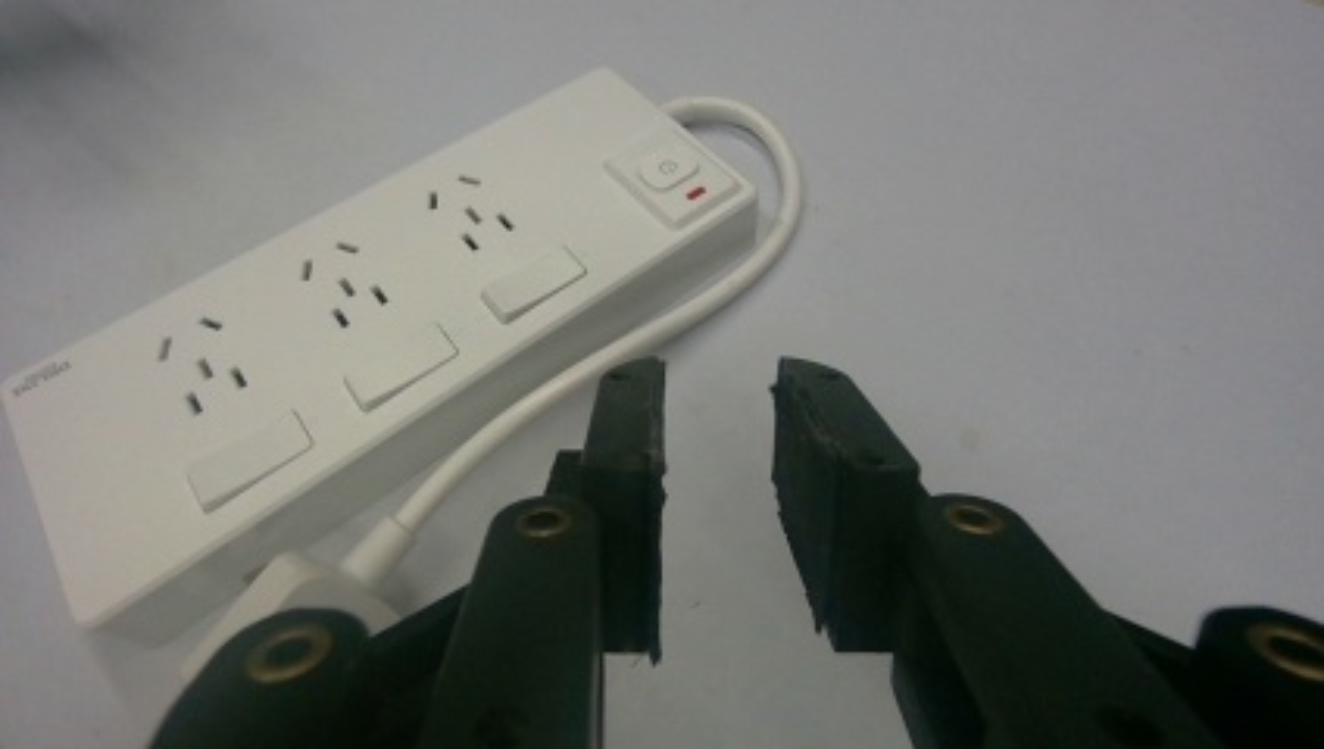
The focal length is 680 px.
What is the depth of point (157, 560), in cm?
16.3
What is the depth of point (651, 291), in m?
0.21
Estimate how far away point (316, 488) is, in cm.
17.4
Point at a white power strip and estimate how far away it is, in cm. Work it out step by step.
Position in the image: (279, 391)
Edges: (49, 529), (722, 166)
Apparent size = √((722 − 49)² + (529 − 166)²) = 765 px
Physical size ≈ 20.9 cm
Depth = focal length × physical size ÷ apparent size = 680 × 20.9 ÷ 765 = 18.6 cm
